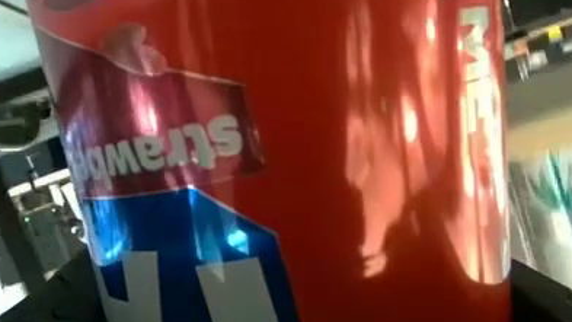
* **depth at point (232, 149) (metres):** 0.052
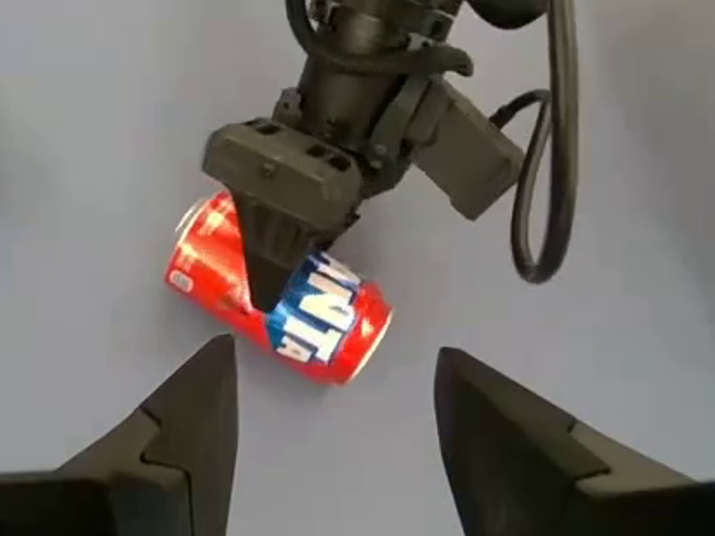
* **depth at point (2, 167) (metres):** 0.323
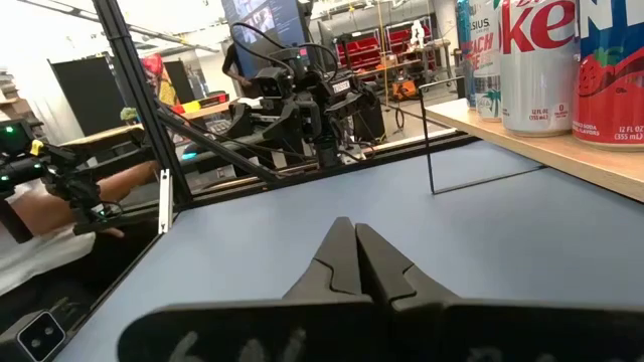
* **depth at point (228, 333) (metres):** 0.036
